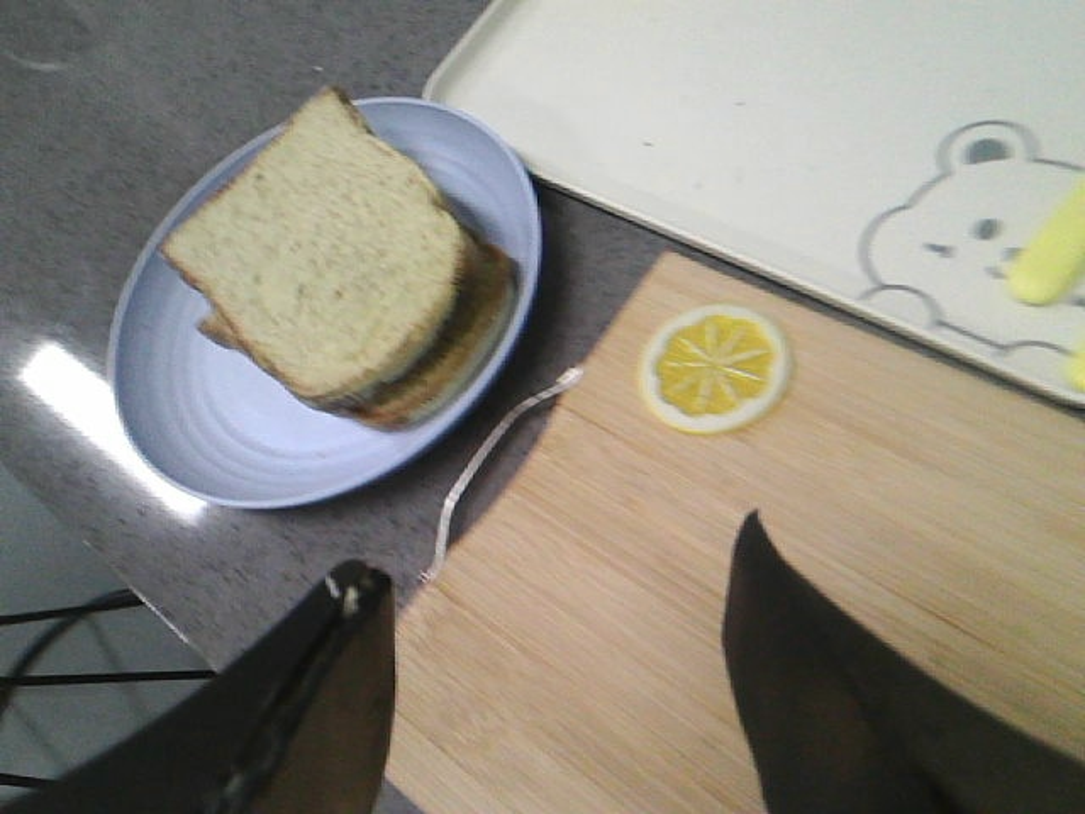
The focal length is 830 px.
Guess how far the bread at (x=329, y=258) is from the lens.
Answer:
364 mm
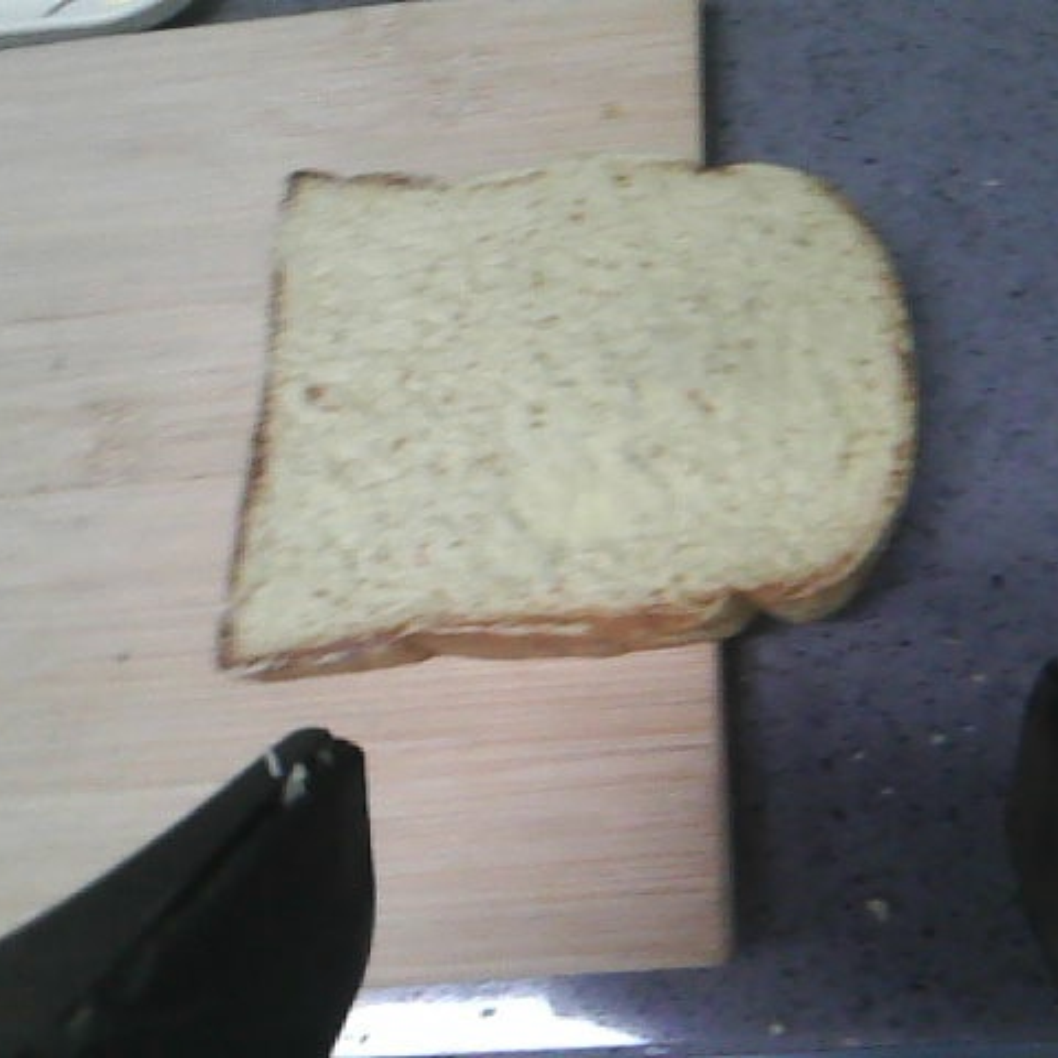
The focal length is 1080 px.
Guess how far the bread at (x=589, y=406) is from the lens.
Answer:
233 mm
